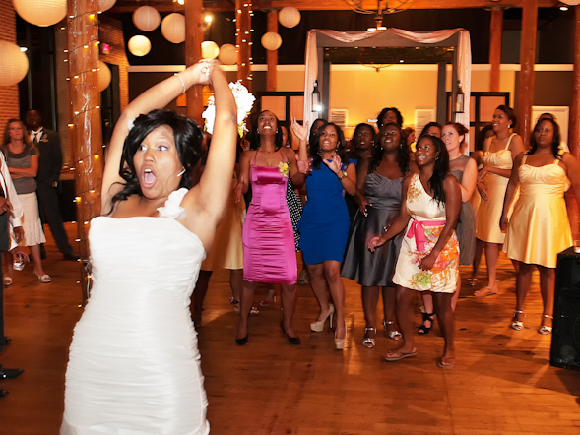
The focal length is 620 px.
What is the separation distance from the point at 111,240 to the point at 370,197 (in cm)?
279

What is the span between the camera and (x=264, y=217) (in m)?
4.10

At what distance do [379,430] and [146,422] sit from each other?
1.75 metres

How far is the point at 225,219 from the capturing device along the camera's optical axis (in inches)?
179

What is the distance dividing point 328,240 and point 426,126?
1330 millimetres

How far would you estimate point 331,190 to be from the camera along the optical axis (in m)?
4.16

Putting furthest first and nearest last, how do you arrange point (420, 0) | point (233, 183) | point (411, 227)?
point (420, 0)
point (233, 183)
point (411, 227)

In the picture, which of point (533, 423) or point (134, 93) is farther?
point (134, 93)

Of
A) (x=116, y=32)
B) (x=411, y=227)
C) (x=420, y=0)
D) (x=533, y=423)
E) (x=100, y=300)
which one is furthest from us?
(x=116, y=32)

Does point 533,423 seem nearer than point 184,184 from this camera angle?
No

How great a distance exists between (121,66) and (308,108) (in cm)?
943

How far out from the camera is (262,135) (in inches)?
163

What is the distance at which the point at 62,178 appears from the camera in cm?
914

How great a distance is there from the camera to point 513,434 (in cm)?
293

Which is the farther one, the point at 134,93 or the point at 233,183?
the point at 134,93

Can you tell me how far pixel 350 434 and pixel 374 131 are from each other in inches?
100

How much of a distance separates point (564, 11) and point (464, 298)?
11821 millimetres

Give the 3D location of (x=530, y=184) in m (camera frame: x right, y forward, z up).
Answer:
(1.75, 4.43, 0.24)

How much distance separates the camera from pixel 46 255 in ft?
23.8

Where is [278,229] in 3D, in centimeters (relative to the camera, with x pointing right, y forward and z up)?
(-8, 410, -8)

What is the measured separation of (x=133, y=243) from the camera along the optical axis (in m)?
1.51

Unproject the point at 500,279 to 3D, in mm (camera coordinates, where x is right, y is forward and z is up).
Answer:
(2097, 6091, -621)

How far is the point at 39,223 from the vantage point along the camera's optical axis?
6.01 metres
